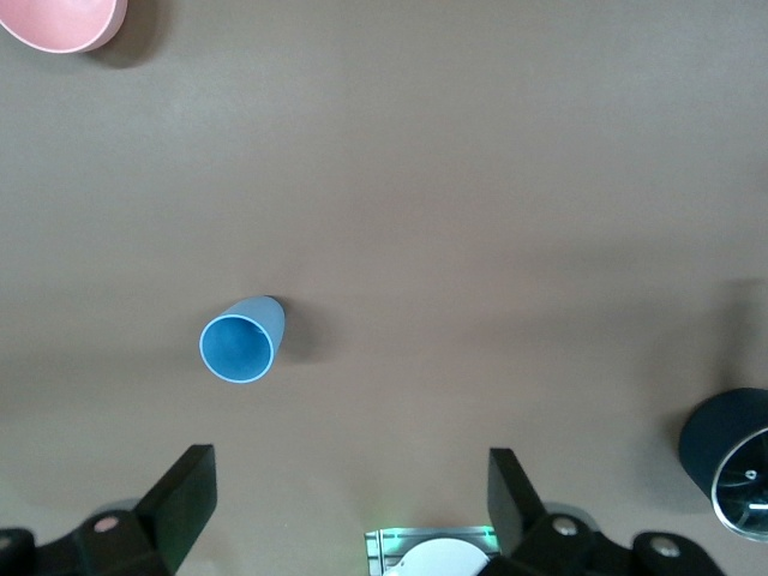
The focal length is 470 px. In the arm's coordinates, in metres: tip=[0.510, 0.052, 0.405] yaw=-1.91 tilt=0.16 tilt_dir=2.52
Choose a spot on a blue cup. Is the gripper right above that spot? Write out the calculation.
Blue cup: at (241, 341)
Spot straight below the gripper: (389, 250)
Offset right in the picture ≈ -0.175 m
Offset up in the picture ≈ -0.103 m
Picture right, in the arm's axes = (cos(yaw), sin(yaw)) = (cos(-1.91), sin(-1.91)) = (-0.333, -0.943)
Picture up, in the arm's axes = (-sin(yaw), cos(yaw)) = (0.943, -0.333)
Move = offset right · picture right + offset up · picture up = -0.175 · (-0.333, -0.943) + (-0.103) · (0.943, -0.333) = (-0.039, 0.199) m
Goal = tip + move = (0.510, 0.052) + (-0.039, 0.199) = (0.471, 0.251) m
Length of the move = √((-0.039)² + 0.199²) = 0.203 m
Lined up (within 0.02 m)? 0.203 ≥ 0.02, so no
